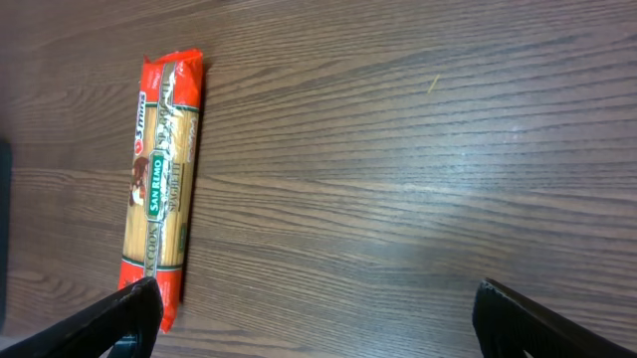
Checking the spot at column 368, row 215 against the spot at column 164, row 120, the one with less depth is the spot at column 368, row 215.
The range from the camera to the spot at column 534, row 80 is 9.9 inches.
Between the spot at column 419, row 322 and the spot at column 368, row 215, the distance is 3.9 inches.
